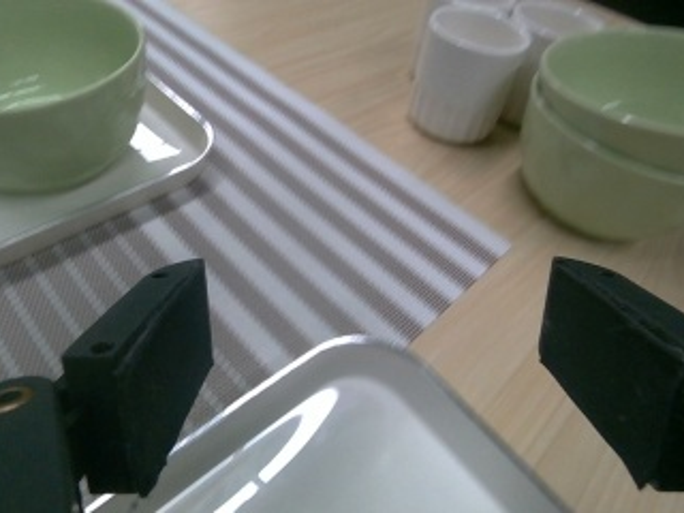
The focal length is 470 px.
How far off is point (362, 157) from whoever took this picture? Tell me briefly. I'd say 29.6cm.
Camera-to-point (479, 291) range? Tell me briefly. Somewhere near 23.7cm.
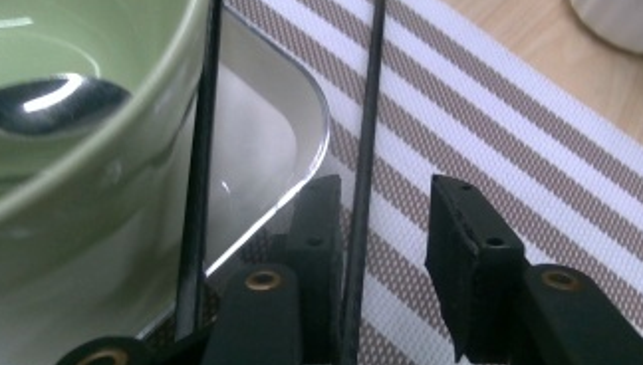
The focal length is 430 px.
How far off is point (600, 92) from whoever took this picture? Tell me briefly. I'd say 17.6cm.
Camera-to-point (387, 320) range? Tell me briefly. Somewhere near 12.1cm.
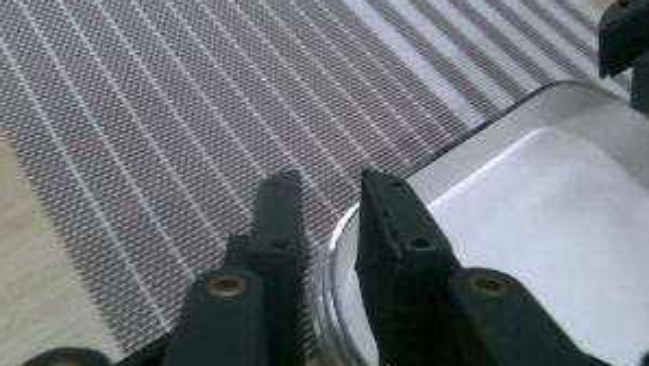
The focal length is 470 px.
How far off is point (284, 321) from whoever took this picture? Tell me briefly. I'd say 7.4cm.
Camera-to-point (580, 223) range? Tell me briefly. Somewhere near 18.4cm.
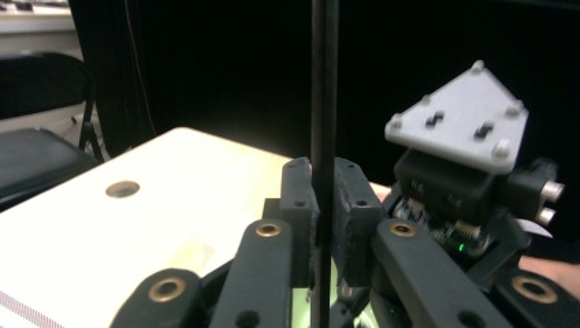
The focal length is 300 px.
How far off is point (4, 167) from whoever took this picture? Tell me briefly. I'd say 83.6cm.
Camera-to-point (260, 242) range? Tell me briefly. Somewhere near 6.6cm.
